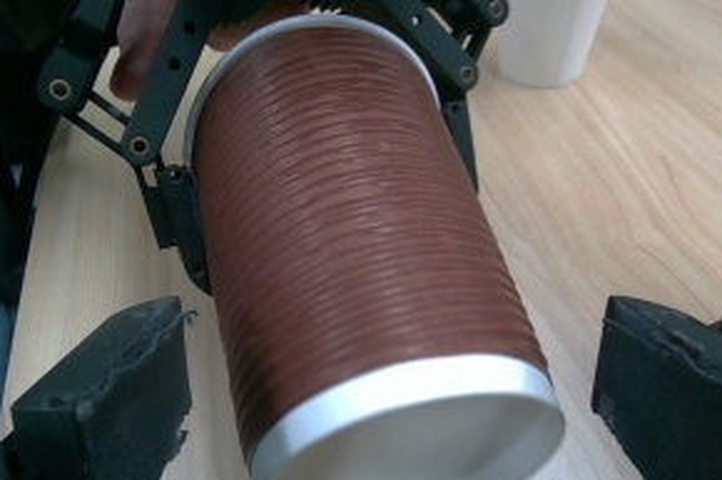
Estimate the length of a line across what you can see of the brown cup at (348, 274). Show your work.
Physical size: about 6.3 cm
Endpoints: (219, 314), (490, 231)
Apparent size = sqrt((490 - 219)^2 + (314 - 231)^2) = 283 px
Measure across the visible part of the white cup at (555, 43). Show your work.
Physical size: about 5.5 cm
Endpoints: (499, 43), (591, 43)
Apparent size = 591 - 499 = 92 px
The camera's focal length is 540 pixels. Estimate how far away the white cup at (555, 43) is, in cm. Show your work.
Depth = focal length * physical size / apparent size = 540 * 5.5 / 92 = 32.3 cm
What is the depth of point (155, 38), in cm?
15.3
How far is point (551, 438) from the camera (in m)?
0.092
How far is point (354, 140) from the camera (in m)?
0.118
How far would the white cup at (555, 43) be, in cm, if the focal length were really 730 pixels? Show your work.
Depth = focal length * physical size / apparent size = 730 * 5.5 / 92 = 43.6 cm
